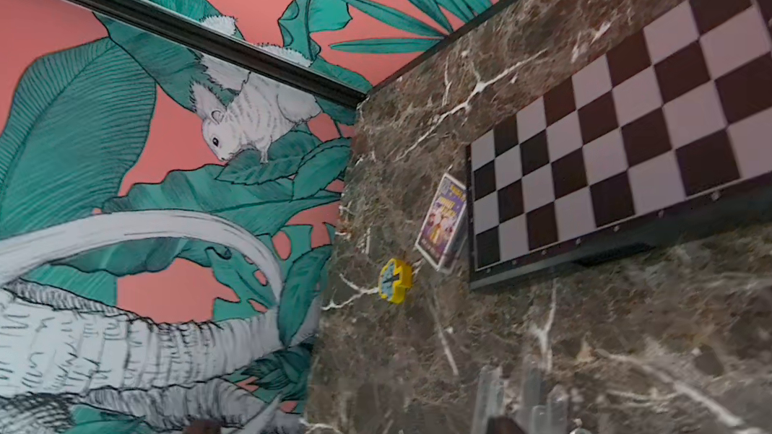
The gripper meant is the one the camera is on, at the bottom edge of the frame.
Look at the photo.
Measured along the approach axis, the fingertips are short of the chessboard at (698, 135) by 21 centimeters.
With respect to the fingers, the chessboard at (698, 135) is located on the right.
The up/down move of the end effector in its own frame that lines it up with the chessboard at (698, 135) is 4 centimeters down.
